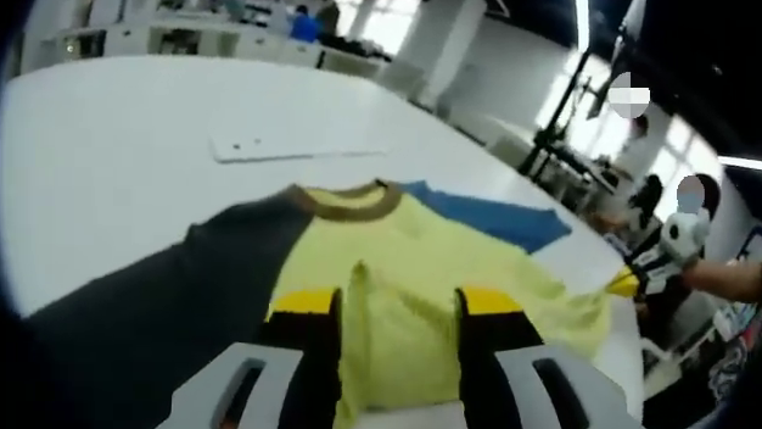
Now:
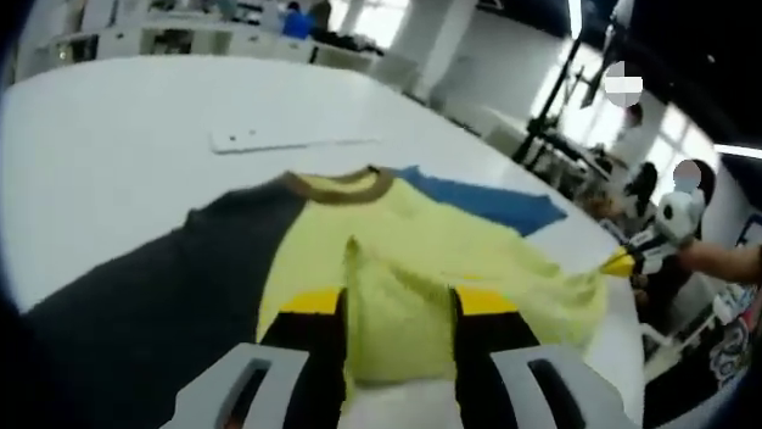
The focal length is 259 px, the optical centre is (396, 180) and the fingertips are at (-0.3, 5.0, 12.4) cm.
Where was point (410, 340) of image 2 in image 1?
[417, 366]
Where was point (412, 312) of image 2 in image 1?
[418, 337]
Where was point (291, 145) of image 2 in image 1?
[296, 155]
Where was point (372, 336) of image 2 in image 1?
[378, 362]
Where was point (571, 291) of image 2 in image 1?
[575, 313]
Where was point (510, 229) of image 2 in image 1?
[516, 247]
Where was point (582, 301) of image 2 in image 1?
[586, 322]
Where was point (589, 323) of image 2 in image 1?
[592, 344]
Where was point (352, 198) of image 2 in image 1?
[359, 214]
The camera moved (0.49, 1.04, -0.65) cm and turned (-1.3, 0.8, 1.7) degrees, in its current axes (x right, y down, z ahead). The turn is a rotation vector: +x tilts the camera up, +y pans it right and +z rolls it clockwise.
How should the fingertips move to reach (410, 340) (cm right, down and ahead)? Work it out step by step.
In image 1: (417, 366)
Lens distortion: too large to triangulate
Depth by eye ≈ 13.7 cm
Right of the camera ≈ 0.9 cm
Down from the camera ≈ 9.8 cm
Offset = (right, down, depth) - fingertips = (0.9, 9.8, 13.7) - (-0.3, 5.0, 12.4) = (1.2, 4.8, 1.3) cm
If I closed now, would that point be between the fingertips? no
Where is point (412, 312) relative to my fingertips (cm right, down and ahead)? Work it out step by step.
In image 1: (418, 337)
Lens distortion: too large to triangulate
Depth by eye ≈ 15.0 cm
Right of the camera ≈ 1.0 cm
Down from the camera ≈ 8.4 cm
Offset = (right, down, depth) - fingertips = (1.0, 8.4, 15.0) - (-0.3, 5.0, 12.4) = (1.3, 3.4, 2.6) cm
If I closed now, would that point be between the fingertips? no
